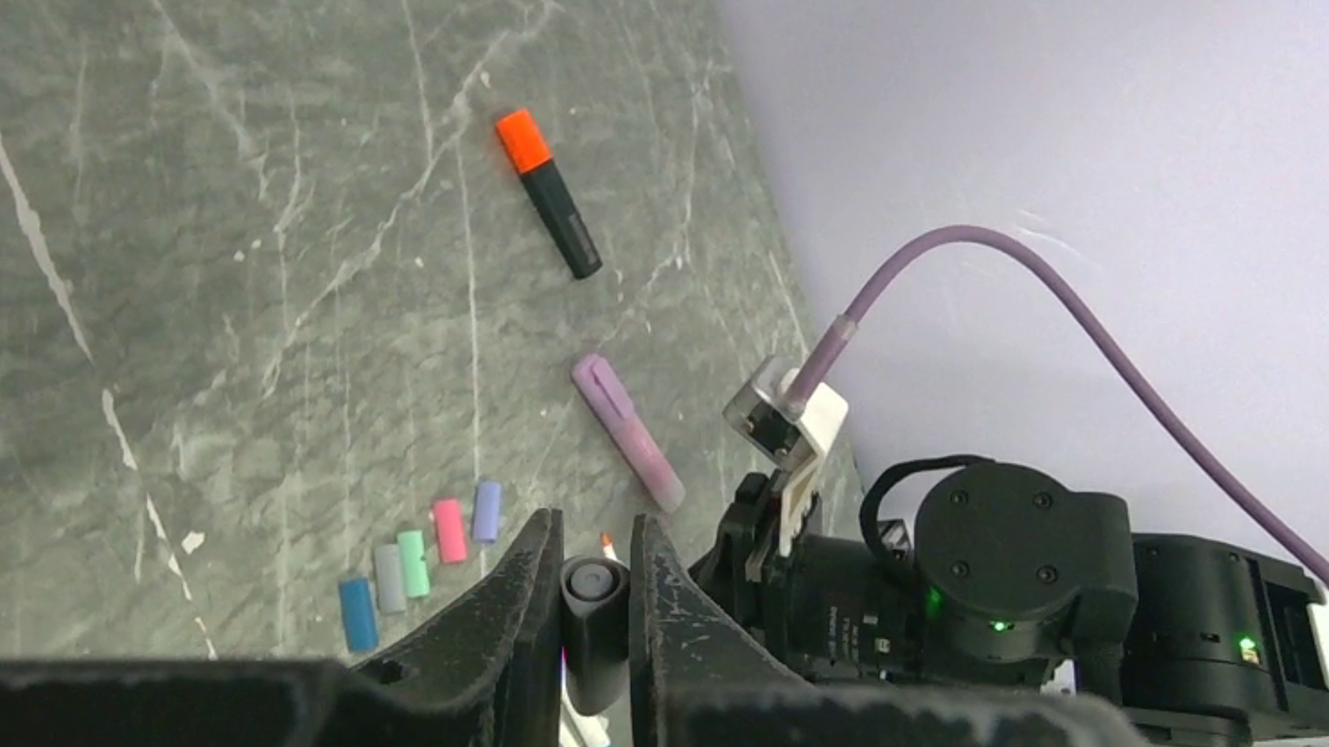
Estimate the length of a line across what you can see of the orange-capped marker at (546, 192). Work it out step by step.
Real size ≈ 10.5 cm
Opposite edges: (510, 114), (586, 277)
Size in the image = √((586 − 510)² + (277 − 114)²) = 180 px
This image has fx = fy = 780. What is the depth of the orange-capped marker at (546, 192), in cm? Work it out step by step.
Distance = focal length × real size ÷ size in the image = 780 × 10.5 ÷ 180 = 45.5 cm
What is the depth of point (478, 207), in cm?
44.1
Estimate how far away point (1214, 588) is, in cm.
29.5
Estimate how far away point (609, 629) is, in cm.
12.5
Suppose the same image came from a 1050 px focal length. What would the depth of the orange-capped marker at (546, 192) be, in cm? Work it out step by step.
Distance = focal length × real size ÷ size in the image = 1050 × 10.5 ÷ 180 = 61.2 cm
